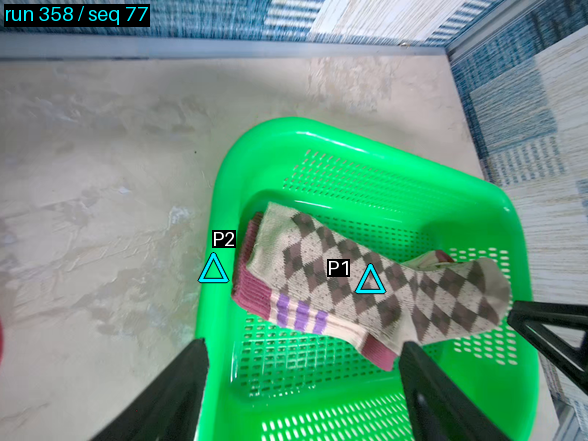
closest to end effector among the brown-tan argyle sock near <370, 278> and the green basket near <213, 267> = green basket
